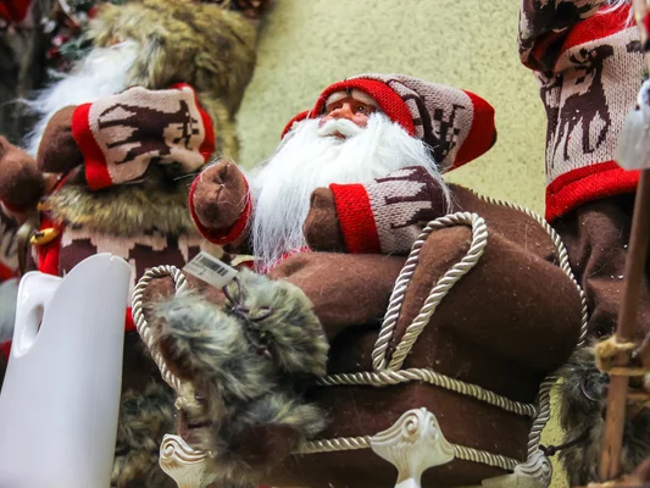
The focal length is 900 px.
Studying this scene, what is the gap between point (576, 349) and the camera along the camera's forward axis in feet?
2.70

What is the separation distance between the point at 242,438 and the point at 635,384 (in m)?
0.29

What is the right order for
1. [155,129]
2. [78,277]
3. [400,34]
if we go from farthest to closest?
[400,34] > [155,129] > [78,277]

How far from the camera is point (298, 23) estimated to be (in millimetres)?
1539

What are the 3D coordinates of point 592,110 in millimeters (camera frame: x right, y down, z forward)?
(275, -138, 925)

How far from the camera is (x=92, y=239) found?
3.85ft

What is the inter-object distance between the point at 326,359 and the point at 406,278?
0.32 feet

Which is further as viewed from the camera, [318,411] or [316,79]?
[316,79]

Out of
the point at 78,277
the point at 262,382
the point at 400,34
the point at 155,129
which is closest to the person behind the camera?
the point at 262,382

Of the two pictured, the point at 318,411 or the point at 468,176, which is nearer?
the point at 318,411

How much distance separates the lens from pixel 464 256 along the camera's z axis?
29.1 inches

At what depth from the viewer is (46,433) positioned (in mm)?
918

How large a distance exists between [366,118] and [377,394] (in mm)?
353

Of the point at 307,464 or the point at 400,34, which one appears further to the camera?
the point at 400,34

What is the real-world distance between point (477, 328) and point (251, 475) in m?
0.22

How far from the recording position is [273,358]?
71cm

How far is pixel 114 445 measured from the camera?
0.96m

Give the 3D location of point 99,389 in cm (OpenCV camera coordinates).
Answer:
(-24, 15, 96)

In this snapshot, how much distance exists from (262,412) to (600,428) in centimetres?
30

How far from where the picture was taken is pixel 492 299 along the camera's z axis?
747 millimetres

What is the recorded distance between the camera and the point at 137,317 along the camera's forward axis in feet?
2.85

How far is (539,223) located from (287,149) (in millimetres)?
292

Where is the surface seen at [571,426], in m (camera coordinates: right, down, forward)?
(0.23, 0.17, 0.83)
